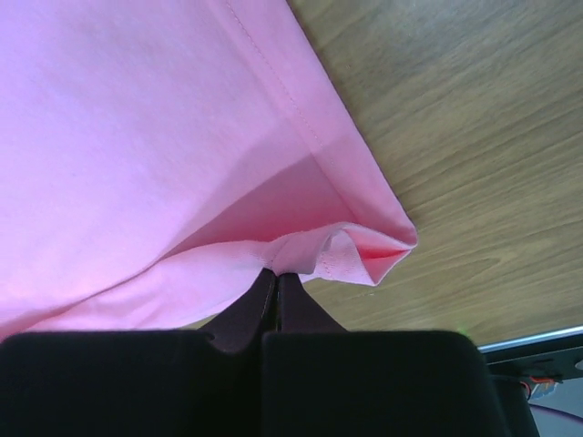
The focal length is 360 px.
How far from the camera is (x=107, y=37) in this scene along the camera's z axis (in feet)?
0.42

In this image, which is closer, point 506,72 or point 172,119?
point 506,72

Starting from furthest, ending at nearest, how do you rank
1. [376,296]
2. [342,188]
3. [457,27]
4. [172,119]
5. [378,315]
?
[378,315] > [376,296] > [342,188] > [172,119] > [457,27]

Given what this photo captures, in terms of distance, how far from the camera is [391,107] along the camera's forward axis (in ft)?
0.47

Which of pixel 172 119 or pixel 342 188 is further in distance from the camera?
pixel 342 188

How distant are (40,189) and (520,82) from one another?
8.96 inches

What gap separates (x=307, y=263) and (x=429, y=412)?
0.11 m

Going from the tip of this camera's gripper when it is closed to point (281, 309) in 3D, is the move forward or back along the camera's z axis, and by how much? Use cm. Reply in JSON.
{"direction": "back", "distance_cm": 5.7}

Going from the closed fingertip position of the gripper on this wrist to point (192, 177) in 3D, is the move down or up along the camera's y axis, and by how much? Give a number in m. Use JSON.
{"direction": "up", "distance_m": 0.041}

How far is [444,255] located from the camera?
0.21m

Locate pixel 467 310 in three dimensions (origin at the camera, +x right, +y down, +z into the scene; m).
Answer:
(0.126, 0.066, 0.257)

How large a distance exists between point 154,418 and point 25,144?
18.5cm

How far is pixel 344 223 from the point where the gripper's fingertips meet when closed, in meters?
0.04

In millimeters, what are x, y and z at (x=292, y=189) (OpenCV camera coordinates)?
(-1, -15, 176)

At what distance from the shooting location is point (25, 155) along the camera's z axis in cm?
17.0

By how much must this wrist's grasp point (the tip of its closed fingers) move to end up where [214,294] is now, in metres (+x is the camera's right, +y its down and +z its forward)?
(-0.045, 0.028, 0.079)

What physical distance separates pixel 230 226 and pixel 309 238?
0.208 ft

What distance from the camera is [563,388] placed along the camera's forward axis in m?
0.35

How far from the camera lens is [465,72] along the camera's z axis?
0.13 meters

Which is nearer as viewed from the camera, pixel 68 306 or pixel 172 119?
pixel 172 119

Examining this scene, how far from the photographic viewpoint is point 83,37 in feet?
0.42

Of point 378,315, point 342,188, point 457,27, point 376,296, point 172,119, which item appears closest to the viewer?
point 457,27

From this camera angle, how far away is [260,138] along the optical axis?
0.514 feet

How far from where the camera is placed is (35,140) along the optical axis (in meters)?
0.16

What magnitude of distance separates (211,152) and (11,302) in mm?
233

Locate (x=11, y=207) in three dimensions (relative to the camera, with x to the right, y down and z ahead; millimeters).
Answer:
(-158, -7, 197)

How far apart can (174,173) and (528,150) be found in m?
0.16
